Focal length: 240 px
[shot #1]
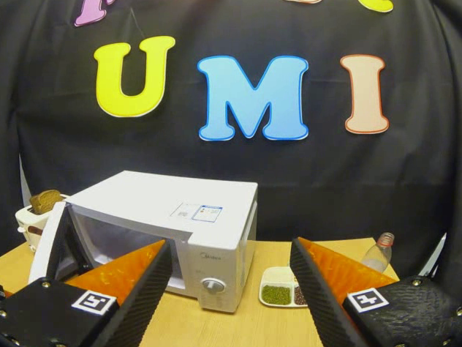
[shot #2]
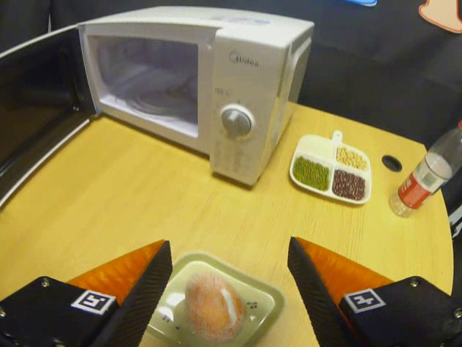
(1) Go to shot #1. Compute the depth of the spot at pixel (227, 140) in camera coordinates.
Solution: approximately 69 cm
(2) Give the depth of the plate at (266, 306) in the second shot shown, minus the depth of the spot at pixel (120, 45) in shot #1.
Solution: -38 cm
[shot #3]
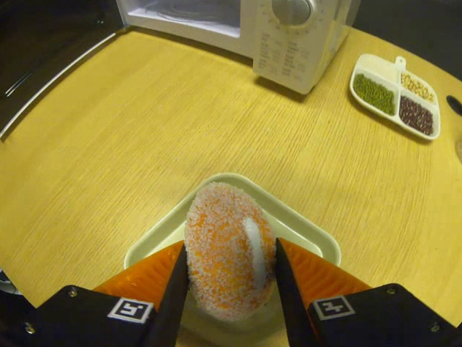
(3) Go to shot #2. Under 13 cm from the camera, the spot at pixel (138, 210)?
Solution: no
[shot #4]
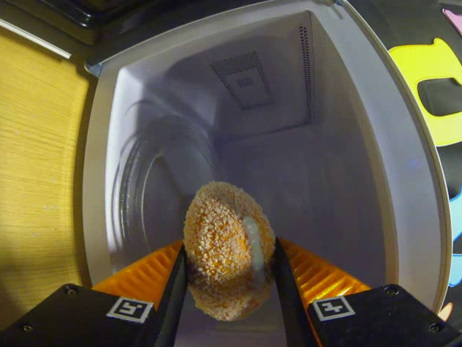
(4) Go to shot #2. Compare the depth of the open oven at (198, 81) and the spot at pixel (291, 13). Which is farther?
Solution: the spot at pixel (291, 13)
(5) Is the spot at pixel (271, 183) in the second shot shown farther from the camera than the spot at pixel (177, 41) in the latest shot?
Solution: yes
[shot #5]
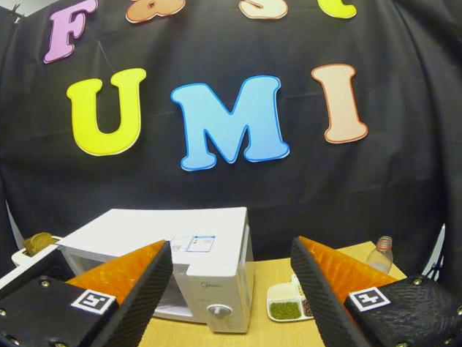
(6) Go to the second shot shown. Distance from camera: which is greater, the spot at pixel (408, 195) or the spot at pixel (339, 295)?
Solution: the spot at pixel (408, 195)
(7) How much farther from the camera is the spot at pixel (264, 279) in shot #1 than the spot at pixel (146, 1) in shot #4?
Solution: 39 cm
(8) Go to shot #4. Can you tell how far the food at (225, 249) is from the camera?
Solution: approximately 11 cm
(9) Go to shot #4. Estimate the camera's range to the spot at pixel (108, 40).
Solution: approximately 14 cm
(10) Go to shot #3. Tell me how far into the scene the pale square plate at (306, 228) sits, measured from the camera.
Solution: approximately 19 cm
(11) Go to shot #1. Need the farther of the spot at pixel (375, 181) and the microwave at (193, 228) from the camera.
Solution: the spot at pixel (375, 181)
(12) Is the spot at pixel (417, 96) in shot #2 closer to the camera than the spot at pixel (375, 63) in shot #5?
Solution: yes
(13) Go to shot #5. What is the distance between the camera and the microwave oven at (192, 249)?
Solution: approximately 38 cm
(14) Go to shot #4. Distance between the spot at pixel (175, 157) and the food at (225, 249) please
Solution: approximately 13 cm
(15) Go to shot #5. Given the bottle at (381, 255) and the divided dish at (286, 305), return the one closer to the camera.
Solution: the bottle
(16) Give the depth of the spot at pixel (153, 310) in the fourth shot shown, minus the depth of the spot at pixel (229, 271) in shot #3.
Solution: -5 cm
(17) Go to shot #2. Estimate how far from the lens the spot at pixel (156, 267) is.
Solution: approximately 12 cm
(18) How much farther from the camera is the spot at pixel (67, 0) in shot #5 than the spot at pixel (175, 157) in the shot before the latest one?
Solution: 32 cm
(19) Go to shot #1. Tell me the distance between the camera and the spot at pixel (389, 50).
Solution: approximately 51 cm
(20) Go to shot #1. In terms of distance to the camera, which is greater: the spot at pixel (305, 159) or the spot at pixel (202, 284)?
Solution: the spot at pixel (305, 159)
